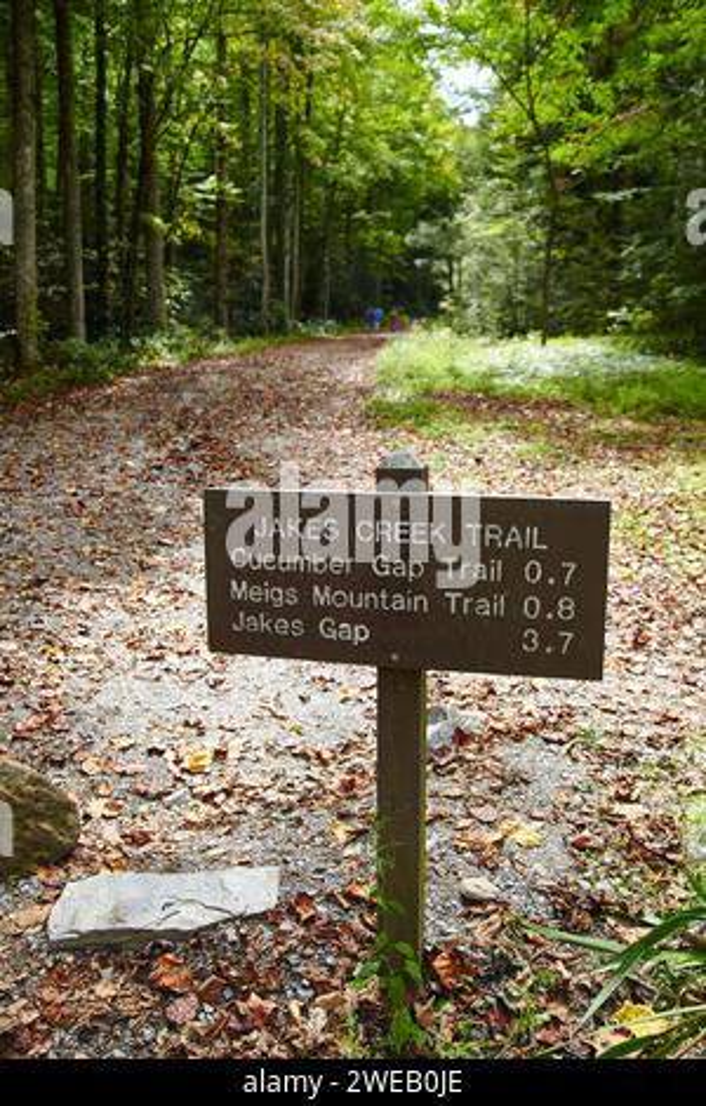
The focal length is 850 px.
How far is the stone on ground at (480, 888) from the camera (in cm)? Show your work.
Edges: (459, 891), (501, 891)
True size ≈ 16.4 cm
Size in pixels = 501 - 459 = 42 px
Depth = focal length × true size / size in pixels = 850 × 16.4 / 42 = 331.9 cm
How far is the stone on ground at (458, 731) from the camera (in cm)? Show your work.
Edges: (426, 723), (484, 723)
True size ≈ 30.8 cm
Size in pixels = 484 - 426 = 58 px
Depth = focal length × true size / size in pixels = 850 × 30.8 / 58 = 451.4 cm
